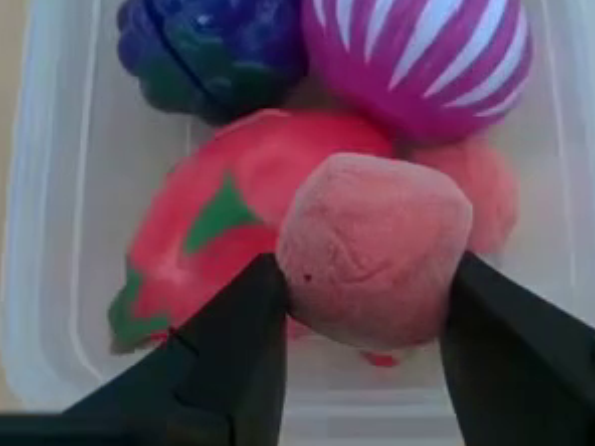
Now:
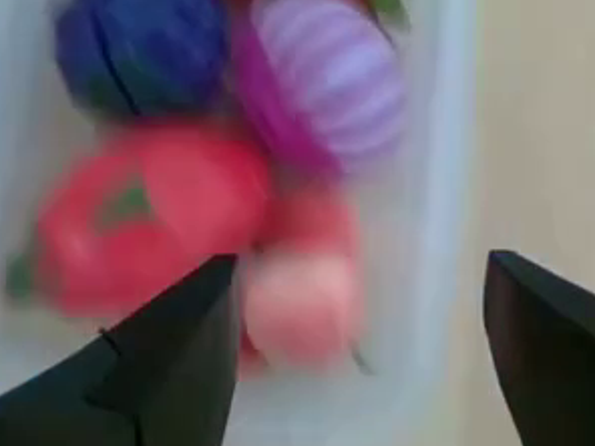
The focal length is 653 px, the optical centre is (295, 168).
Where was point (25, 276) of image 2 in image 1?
[125, 310]
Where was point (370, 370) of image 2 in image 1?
hidden
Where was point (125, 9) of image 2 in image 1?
out of view
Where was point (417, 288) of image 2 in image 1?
out of view
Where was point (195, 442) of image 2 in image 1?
on the gripper
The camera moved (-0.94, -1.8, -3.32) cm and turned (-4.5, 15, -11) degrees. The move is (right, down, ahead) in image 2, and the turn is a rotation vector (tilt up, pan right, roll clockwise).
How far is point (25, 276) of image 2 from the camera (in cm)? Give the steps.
In image 1: (125, 310)
Lens distortion: small
Without the rotation = (125, 310) rotated by (4.5, -15, 11) degrees = (-94, 214)
Parallax in x = -94 − 25 = -119 px
Pixels from centre = -94 − 295 = -389 px
Depth = (focal length × move right − pixels from centre × move ahead) ÷ parallax = (653 × (-0.94) − (-389) × (-3.32)) ÷ (-119) = (-613.82 − 1291.48) ÷ (-119) = -1905.3 ÷ (-119) = 16.0 cm
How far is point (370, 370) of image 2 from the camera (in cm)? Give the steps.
In image 1: hidden, so can't triangulate
Depth by eye ≈ 20.8 cm
